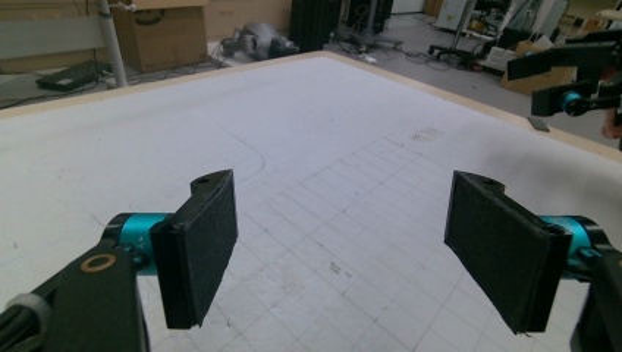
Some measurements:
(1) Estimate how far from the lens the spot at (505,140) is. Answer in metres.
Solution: approximately 0.40 m
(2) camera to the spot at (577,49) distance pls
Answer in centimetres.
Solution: approximately 30 cm
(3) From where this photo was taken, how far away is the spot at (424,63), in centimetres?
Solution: approximately 313 cm
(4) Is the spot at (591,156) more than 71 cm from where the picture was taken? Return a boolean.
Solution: false
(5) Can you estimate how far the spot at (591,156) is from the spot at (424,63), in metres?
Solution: approximately 3.05 m
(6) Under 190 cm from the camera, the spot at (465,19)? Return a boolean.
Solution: false
